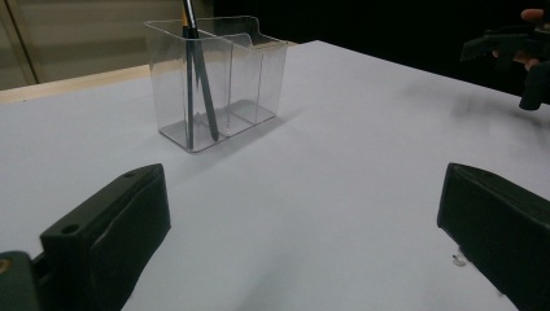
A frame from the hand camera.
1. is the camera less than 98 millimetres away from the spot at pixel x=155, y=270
Nope.
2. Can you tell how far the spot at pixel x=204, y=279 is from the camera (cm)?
15.9 centimetres.
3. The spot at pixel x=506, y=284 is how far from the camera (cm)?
6.7 centimetres.
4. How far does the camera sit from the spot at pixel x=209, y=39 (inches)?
8.3 inches.
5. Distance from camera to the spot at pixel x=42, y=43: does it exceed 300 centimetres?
Nope.
